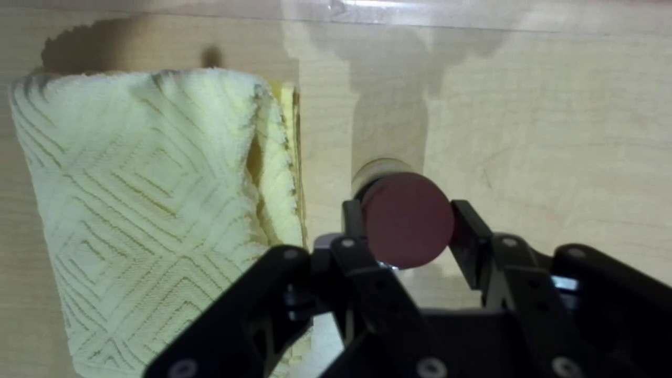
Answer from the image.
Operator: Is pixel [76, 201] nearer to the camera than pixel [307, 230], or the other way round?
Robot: Pixel [76, 201] is nearer.
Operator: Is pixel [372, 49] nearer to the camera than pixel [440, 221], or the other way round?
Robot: Pixel [440, 221] is nearer.
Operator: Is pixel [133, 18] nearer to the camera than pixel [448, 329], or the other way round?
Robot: Pixel [448, 329] is nearer.
